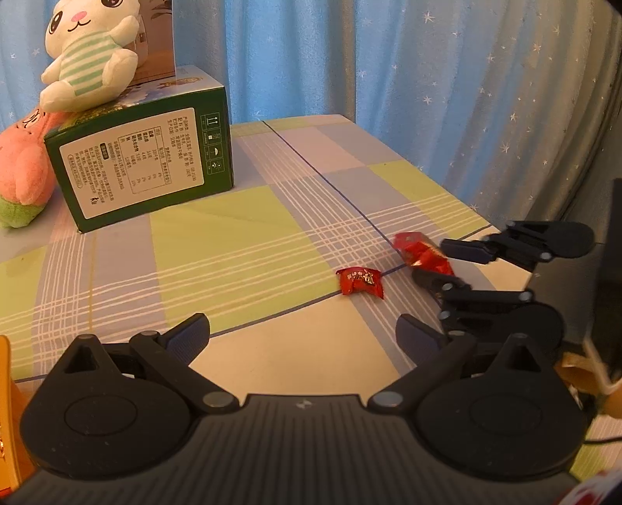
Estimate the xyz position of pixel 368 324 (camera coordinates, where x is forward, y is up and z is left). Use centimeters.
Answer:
(22.3, -6.3, -5.2)

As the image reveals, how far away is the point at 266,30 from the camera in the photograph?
0.50 m

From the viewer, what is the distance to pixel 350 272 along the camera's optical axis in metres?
0.24

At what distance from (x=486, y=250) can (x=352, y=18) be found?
0.48 meters

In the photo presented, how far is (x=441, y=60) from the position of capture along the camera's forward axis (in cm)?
51.7

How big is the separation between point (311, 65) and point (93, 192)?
19.81 inches

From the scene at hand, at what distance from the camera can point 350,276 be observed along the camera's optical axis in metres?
0.24

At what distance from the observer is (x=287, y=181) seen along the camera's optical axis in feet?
1.19

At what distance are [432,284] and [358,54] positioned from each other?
0.54 m

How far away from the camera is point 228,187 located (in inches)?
13.18

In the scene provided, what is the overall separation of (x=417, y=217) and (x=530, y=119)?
751mm

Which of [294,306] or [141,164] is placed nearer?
[294,306]

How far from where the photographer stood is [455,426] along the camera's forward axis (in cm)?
4.6

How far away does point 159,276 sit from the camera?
9.49 inches

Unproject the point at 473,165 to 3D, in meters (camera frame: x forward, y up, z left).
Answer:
(0.802, 0.262, -0.553)

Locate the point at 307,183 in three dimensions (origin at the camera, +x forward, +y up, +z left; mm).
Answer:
(361, 79, -6)

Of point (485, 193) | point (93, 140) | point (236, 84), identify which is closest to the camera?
point (93, 140)

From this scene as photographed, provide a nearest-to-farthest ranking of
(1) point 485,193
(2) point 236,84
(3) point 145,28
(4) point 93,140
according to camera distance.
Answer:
1. (4) point 93,140
2. (3) point 145,28
3. (2) point 236,84
4. (1) point 485,193

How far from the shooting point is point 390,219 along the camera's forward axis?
31.8cm

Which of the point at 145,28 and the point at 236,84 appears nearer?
the point at 145,28

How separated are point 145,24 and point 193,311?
364 mm

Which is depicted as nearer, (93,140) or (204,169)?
(93,140)

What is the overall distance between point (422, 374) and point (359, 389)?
134mm
